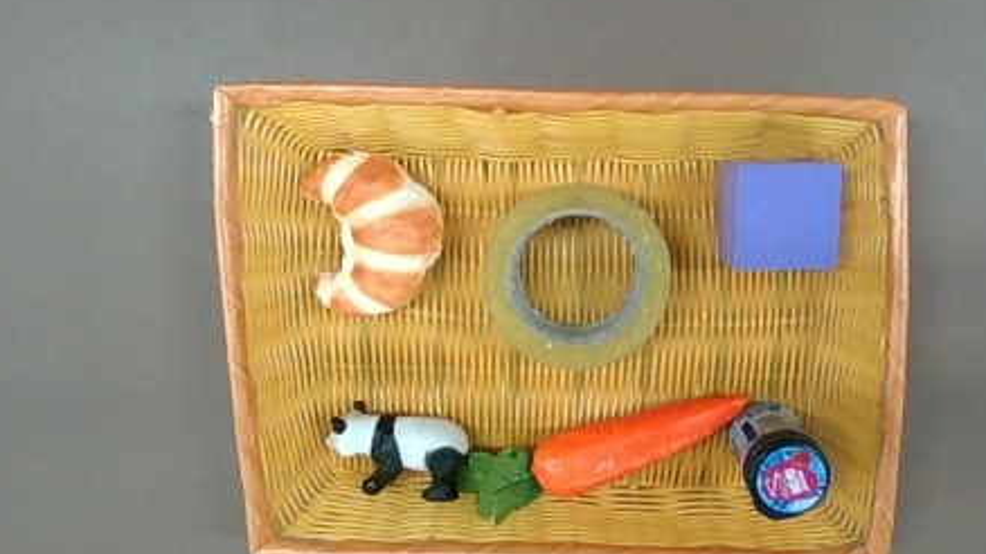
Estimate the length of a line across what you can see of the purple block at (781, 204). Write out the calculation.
Real size ≈ 6.0 cm
Endpoints: (781, 163), (781, 269)
Size in the image = 269 - 163 = 106 px
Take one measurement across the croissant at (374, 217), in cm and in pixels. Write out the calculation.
Real size ≈ 9.5 cm
Endpoints: (366, 154), (387, 312)
Size in the image = √((387 - 366)² + (312 - 154)²) = 159 px
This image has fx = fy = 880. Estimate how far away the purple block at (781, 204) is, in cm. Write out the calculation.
Depth = focal length · real size / size in the image = 880 · 6.0 / 106 = 49.8 cm
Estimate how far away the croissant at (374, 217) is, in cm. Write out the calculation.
Depth = focal length · real size / size in the image = 880 · 9.5 / 159 = 52.6 cm
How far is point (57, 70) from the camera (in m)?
0.546
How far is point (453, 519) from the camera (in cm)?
55.6
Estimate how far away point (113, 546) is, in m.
0.599
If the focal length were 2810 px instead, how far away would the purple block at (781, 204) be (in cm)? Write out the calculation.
Depth = focal length · real size / size in the image = 2810 · 6.0 / 106 = 159.1 cm
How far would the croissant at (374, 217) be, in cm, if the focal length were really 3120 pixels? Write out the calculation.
Depth = focal length · real size / size in the image = 3120 · 9.5 / 159 = 186.4 cm
